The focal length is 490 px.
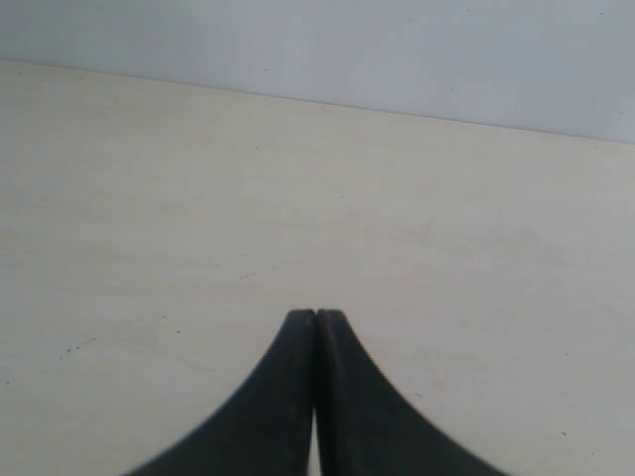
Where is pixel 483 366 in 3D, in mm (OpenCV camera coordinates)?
(117, 104, 341)

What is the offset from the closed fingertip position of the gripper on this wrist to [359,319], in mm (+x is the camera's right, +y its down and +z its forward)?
(31, 45, 240)

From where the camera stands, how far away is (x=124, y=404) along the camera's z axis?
0.282 m

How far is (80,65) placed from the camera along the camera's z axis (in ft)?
2.064

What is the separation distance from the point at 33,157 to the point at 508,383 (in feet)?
1.484

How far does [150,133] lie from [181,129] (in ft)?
0.112

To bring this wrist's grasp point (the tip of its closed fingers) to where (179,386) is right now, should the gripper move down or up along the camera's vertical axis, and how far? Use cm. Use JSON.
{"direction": "down", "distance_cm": 7.1}

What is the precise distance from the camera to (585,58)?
0.635m

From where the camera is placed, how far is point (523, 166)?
59.8 centimetres

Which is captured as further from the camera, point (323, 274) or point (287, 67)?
point (287, 67)

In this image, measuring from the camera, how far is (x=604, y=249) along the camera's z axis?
1.557 ft

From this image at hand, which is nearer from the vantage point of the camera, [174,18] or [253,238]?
[253,238]

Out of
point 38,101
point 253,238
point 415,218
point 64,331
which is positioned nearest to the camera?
point 64,331

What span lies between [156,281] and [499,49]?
0.510 meters

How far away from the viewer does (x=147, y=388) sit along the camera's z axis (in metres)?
0.292

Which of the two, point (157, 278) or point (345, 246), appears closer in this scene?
point (157, 278)

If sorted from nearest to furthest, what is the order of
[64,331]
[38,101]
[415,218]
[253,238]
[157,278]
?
1. [64,331]
2. [157,278]
3. [253,238]
4. [415,218]
5. [38,101]

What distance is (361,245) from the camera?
43.1 cm

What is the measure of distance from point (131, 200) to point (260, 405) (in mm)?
392

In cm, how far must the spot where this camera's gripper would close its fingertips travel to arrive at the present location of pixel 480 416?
23.4

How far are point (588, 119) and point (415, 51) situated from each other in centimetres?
27.9

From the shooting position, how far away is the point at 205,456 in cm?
6.1

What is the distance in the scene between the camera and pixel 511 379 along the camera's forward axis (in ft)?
1.099

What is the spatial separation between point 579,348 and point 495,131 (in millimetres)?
379

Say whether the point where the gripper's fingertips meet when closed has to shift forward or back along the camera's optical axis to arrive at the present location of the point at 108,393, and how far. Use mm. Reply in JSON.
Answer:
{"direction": "forward", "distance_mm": 167}

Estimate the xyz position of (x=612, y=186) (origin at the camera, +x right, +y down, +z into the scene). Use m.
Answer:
(0.351, -0.034, 0.583)

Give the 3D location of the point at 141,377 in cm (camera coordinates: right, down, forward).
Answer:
(-10.5, 9.7, 29.7)
